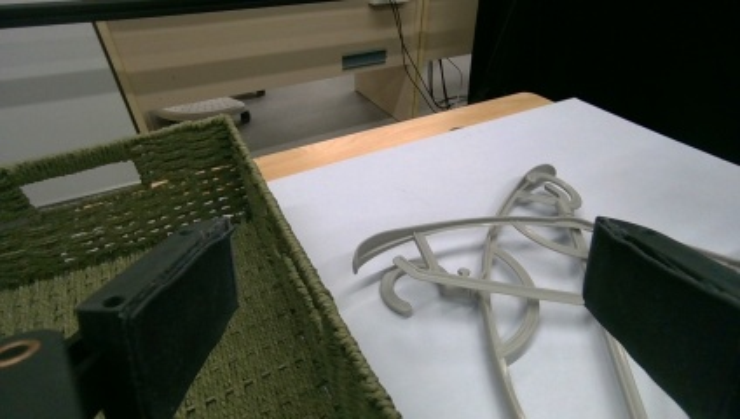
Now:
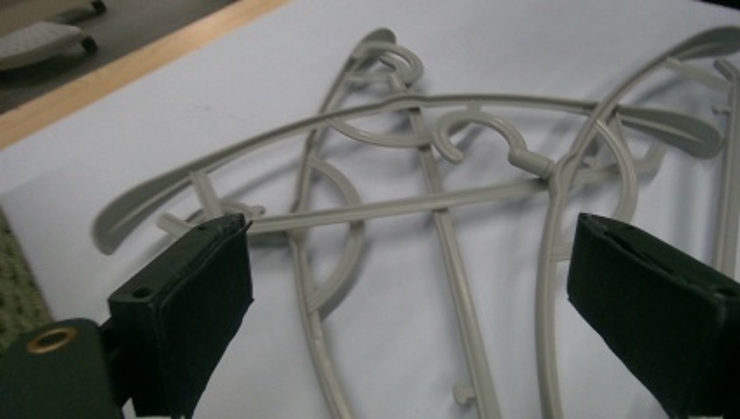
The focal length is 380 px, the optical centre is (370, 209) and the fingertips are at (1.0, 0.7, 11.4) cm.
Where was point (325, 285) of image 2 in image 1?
[509, 341]
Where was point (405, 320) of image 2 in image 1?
[573, 387]
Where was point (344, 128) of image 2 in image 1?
[524, 230]
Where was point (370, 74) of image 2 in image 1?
[535, 195]
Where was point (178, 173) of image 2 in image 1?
[409, 230]
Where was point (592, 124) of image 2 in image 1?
out of view
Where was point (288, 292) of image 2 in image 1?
[476, 339]
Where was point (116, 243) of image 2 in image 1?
[358, 266]
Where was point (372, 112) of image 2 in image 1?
[545, 224]
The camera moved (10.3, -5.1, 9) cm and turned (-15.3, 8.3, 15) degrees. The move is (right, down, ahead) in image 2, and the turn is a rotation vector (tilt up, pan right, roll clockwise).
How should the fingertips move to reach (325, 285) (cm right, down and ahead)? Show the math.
In image 1: (509, 341)
Lens distortion: small
Without the rotation = (509, 341) rotated by (15.3, -8.3, -15) degrees = (459, 203)
Parallax in x = 459 - 325 = 134 px
Pixels from centre = 459 - 370 = 89 px
Depth = (focal length · move right - pixels from centre · move ahead) / parallax = (380 · 10.3 - 89 · 9) / 134 = (3914 - 801) / 134 = 3113 / 134 = 23.2 cm
Right of the camera = (x - centre x) · depth / focal length = (325 - 370) · 23.2 / 380 = -2.7 cm
Down from the camera = (y - centre y) · depth / focal length = (285 - 209) · 23.2 / 380 = 4.6 cm
From the fingertips = (right, down, depth) - fingertips = (-2.7, 4.6, 23.2) - (1.0, 0.7, 11.4) = (-3.7, 3.9, 11.8) cm
Between the fingers? no
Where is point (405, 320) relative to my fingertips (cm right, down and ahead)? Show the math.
In image 1: (573, 387)
Lens distortion: small
Without the rotation = (573, 387) rotated by (15.3, -8.3, -15) degrees = (518, 225)
Parallax in x = 518 - 405 = 113 px
Pixels from centre = 518 - 370 = 148 px
Depth = (focal length · move right - pixels from centre · move ahead) / parallax = (380 · 10.3 - 148 · 9) / 113 = (3914 - 1332) / 113 = 2582 / 113 = 22.8 cm
Right of the camera = (x - centre x) · depth / focal length = (405 - 370) · 22.8 / 380 = 2.1 cm
Down from the camera = (y - centre y) · depth / focal length = (320 - 209) · 22.8 / 380 = 6.7 cm
From the fingertips = (right, down, depth) - fingertips = (2.1, 6.7, 22.8) - (1.0, 0.7, 11.4) = (1.1, 6.0, 11.4) cm
Between the fingers? no
